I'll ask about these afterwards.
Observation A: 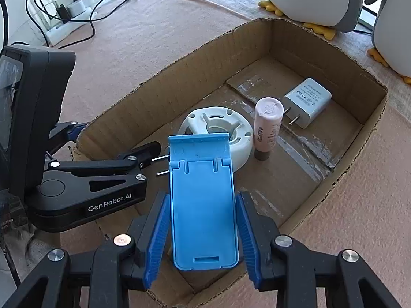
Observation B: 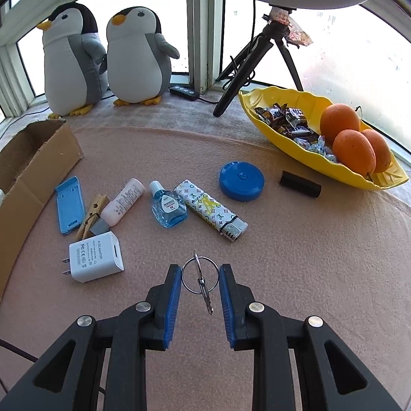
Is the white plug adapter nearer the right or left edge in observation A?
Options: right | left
right
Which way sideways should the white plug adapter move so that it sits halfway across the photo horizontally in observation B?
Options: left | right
right
